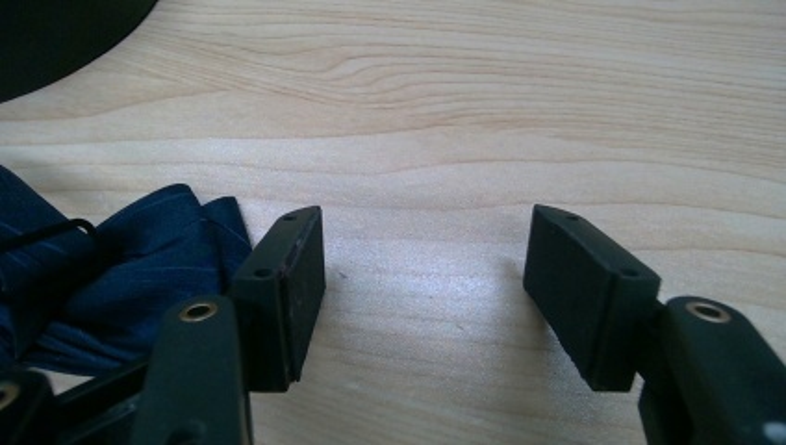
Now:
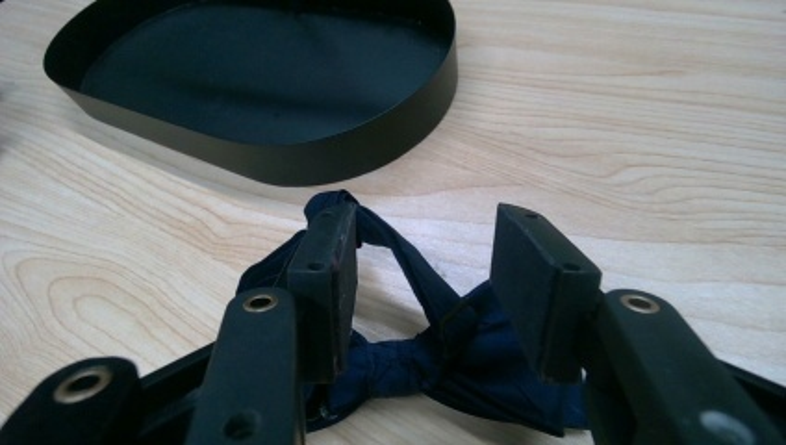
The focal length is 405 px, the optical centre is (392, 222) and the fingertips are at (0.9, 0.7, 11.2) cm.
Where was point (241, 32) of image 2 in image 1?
out of view
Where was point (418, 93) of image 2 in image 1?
out of view
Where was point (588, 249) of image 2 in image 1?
[295, 151]
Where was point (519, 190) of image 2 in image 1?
[224, 95]
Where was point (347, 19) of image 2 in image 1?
out of view
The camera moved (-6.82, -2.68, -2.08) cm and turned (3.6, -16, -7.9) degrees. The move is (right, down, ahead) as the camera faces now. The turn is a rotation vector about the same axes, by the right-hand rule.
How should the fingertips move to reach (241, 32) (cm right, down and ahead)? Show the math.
In image 1: out of view, so can't triangulate
Estimated depth ~ 29.9 cm
Right of the camera ~ -11.2 cm
Down from the camera ~ -14.2 cm
Offset = (right, down, depth) - fingertips = (-11.2, -14.2, 29.9) - (0.9, 0.7, 11.2) = (-12.1, -14.9, 18.7) cm
If I closed now, would that point be between the fingertips? no
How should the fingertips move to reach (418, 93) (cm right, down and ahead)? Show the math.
In image 1: out of view, so can't triangulate
Estimated depth ~ 18.0 cm
Right of the camera = (x - centre x) * depth / focal length = (418 - 392) * 18.0 / 405 = 1.2 cm
Down from the camera = (y - centre y) * depth / focal length = (93 - 222) * 18.0 / 405 = -5.7 cm
Offset = (right, down, depth) - fingertips = (1.2, -5.7, 18.0) - (0.9, 0.7, 11.2) = (0.3, -6.4, 6.8) cm
If I closed now, would that point be between the fingertips? no
